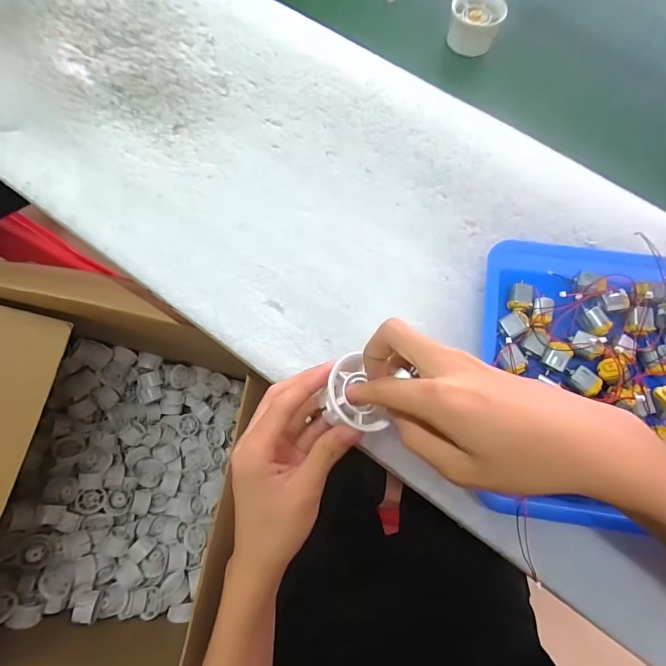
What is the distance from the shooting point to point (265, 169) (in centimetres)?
38.0

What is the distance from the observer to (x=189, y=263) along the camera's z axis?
36.2 cm

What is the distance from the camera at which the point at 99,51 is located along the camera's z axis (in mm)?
414

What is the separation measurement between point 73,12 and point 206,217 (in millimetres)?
282

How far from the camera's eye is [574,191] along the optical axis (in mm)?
359

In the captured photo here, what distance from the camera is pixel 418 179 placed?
0.367 meters

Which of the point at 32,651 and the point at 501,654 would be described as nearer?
the point at 501,654

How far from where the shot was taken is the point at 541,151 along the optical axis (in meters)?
0.376

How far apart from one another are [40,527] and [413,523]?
76.2cm

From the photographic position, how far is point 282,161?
0.380m

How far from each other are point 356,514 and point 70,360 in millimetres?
691

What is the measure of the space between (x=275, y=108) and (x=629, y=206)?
362 mm

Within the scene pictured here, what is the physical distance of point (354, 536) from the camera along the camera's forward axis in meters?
0.484

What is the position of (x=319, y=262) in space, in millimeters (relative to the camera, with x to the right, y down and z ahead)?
(-13, -65, 352)

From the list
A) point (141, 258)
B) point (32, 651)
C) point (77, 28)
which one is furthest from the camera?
point (32, 651)

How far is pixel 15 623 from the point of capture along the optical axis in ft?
2.271

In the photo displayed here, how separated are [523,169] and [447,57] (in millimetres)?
185

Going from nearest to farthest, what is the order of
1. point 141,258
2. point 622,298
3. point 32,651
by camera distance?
point 622,298 < point 141,258 < point 32,651

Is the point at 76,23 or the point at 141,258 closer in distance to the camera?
the point at 141,258

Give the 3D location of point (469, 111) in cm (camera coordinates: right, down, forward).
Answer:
(14.1, -22.8, 38.8)

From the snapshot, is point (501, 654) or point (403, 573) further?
point (403, 573)

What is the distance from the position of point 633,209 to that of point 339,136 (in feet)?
0.963

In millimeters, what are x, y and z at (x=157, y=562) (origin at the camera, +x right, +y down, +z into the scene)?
(-376, 491, 817)
